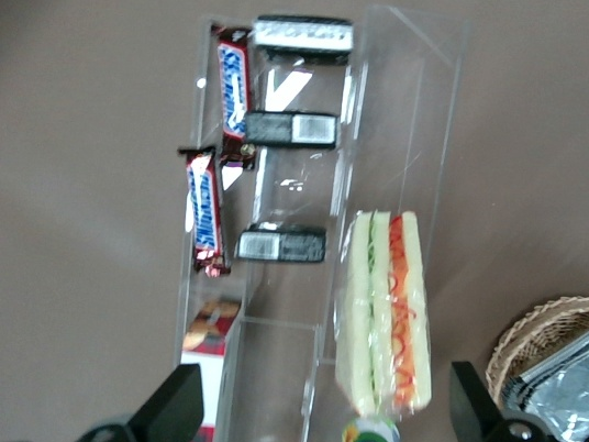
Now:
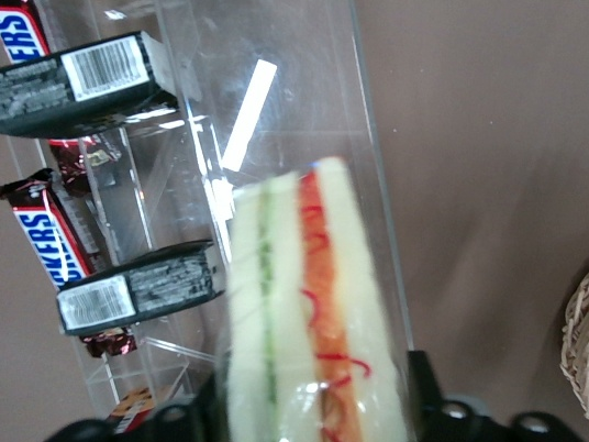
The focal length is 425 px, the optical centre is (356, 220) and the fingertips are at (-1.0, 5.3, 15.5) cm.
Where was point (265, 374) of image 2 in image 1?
[369, 306]
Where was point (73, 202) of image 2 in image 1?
[219, 171]
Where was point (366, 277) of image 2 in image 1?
[420, 276]
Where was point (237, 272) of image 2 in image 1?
[356, 257]
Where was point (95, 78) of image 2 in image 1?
[307, 132]
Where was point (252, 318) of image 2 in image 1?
[363, 281]
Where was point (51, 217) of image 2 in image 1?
[208, 178]
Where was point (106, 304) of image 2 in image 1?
[264, 247]
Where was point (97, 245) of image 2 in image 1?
[223, 202]
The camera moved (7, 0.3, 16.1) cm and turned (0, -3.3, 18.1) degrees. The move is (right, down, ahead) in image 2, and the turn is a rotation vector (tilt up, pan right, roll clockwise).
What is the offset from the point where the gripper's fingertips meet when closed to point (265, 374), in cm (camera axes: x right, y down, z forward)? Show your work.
Same point in image 1: (369, 306)
Lens distortion: small
Corrected for the turn = (369, 306) rotated by (0, 3.3, -18.1) degrees = (419, 294)
Shift in x = 419 - 265 = 154 px
Pixels from centre = 419 - 356 = 63 px
Depth = (focal length * move right - pixels from centre * move ahead) / shift = (425 * 7 - 63 * 16.1) / 154 = (2975 - 1014.3) / 154 = 1960.7 / 154 = 12.7 cm
Right of the camera = (x - centre x) * depth / focal length = (265 - 356) * 12.7 / 425 = -2.7 cm
Down from the camera = (y - centre y) * depth / focal length = (374 - 220) * 12.7 / 425 = 4.6 cm
Offset = (right, down, depth) - fingertips = (-2.7, 4.6, 12.7) - (-1.0, 5.3, 15.5) = (-1.7, -0.7, -2.8) cm
If I closed now, would that point be between the fingertips? maybe
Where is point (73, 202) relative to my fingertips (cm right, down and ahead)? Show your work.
Same point in image 1: (219, 171)
Lens distortion: small
Corrected for the turn = (219, 171) rotated by (0, 3.3, -18.1) degrees = (237, 212)
Shift in x = 237 - 73 = 164 px
Pixels from centre = 237 - 356 = -119 px
Depth = (focal length * move right - pixels from centre * move ahead) / shift = (425 * 7 - (-119) * 16.1) / 164 = (2975 - (-1915.9)) / 164 = 4890.9 / 164 = 29.8 cm
Right of the camera ~ -20.1 cm
Down from the camera ~ -1.3 cm
Offset = (right, down, depth) - fingertips = (-20.1, -1.3, 29.8) - (-1.0, 5.3, 15.5) = (-19.1, -6.6, 14.3) cm
If I closed now, would that point be between the fingertips? no
